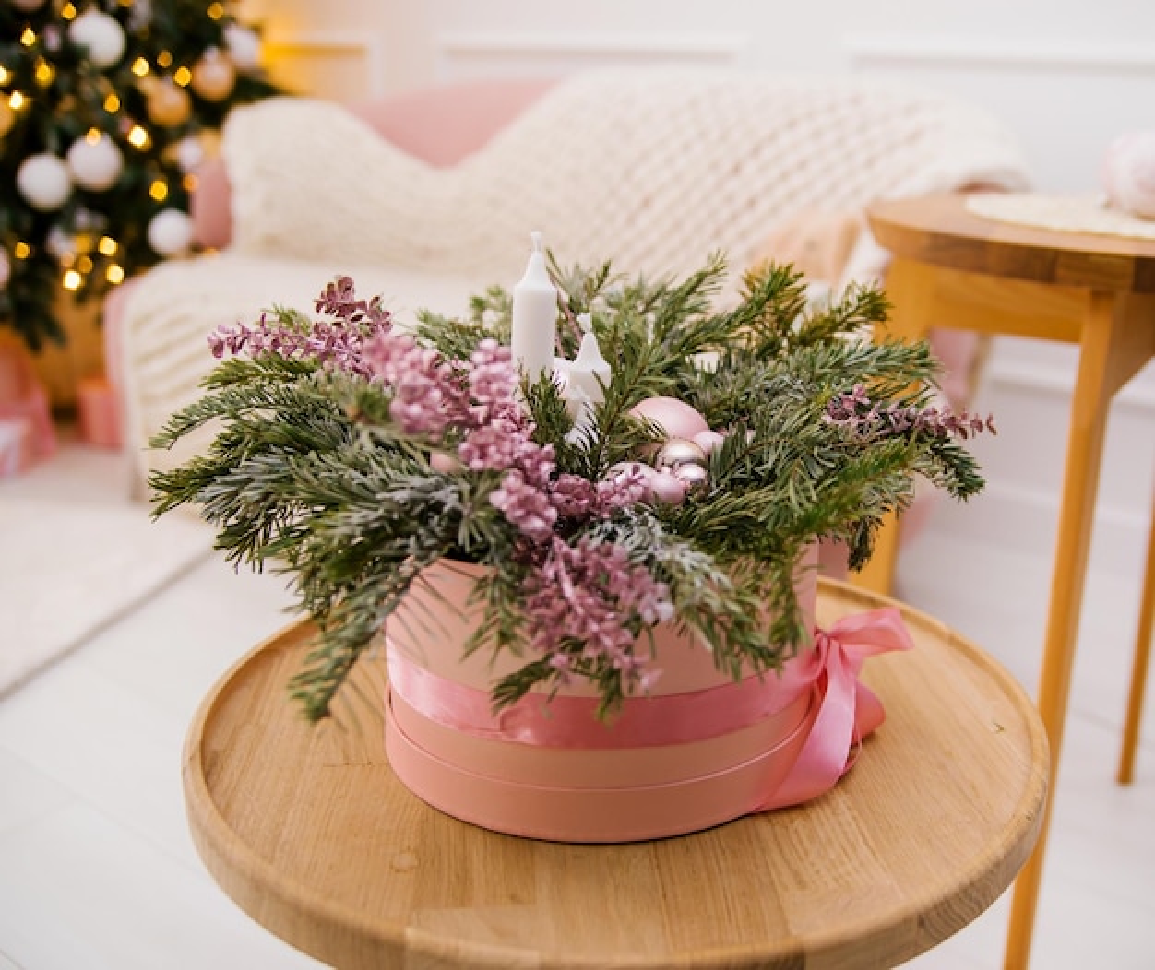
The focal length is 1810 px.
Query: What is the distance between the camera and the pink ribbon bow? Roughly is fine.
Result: It's roughly 1.0 m from the lens.
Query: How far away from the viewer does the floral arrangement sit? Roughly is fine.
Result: The depth is 0.9 m.
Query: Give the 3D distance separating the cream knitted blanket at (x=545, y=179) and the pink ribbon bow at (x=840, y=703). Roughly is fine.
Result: About 1.6 m.
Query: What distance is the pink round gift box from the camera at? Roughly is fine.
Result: Its depth is about 0.9 m.
